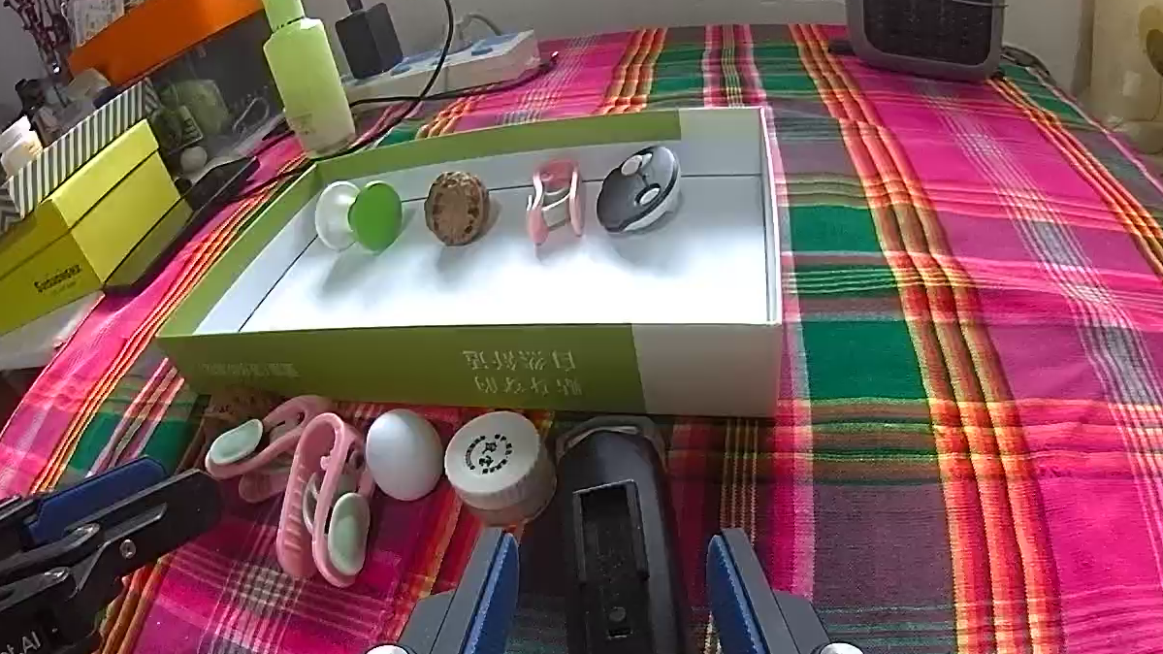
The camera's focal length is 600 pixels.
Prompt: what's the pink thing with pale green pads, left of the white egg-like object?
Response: a plastic clip

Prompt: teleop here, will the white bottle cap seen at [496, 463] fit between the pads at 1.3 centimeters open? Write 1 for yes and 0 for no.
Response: 0

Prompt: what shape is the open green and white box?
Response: It's a shallow rectangle.

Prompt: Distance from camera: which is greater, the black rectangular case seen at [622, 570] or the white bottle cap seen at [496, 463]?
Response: The white bottle cap

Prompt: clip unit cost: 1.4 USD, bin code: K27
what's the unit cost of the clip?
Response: The clip's unit cost is 1.4 USD.

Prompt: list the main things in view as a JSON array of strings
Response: ["open green and white box", "pink clips", "white egg-shaped object", "white ridged cap", "black elongated object", "brown round object", "green and white knob-like object", "dark round object with white edge", "yellow box", "light green bottle", "power strip", "plaid cloth", "gripper jaws"]

